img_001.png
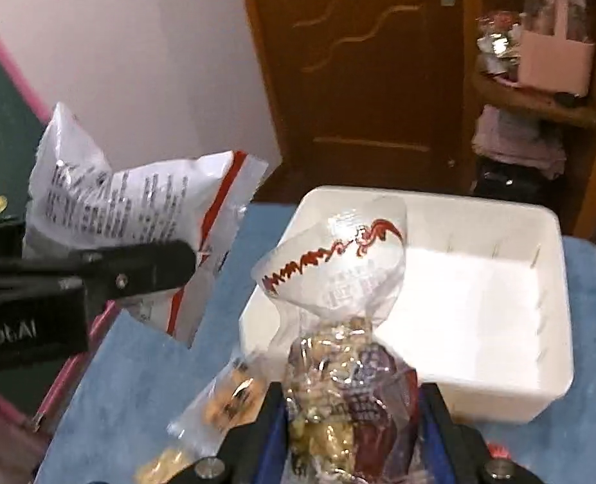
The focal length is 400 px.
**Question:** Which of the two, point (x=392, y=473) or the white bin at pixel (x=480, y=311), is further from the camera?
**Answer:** white bin at pixel (x=480, y=311)

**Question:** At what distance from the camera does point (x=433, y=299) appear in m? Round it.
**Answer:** 0.44

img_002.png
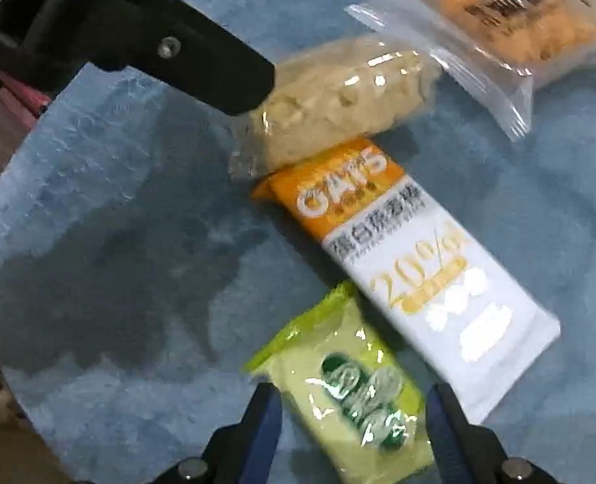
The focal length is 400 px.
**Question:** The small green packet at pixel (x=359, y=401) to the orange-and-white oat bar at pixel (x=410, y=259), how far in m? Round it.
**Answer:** 0.05

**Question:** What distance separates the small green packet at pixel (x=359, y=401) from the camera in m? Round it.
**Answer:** 0.12

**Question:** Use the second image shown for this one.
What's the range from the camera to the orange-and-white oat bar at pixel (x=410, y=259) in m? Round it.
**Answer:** 0.13

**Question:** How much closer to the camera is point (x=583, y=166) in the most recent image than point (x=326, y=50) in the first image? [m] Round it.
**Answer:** 1.28

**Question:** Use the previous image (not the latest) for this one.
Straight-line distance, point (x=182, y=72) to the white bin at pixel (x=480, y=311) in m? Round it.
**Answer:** 1.21

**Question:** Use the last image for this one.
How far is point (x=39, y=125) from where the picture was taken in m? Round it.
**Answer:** 0.24

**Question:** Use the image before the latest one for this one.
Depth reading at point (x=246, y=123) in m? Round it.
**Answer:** 1.60

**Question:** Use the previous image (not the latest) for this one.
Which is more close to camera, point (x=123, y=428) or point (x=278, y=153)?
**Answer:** point (x=123, y=428)

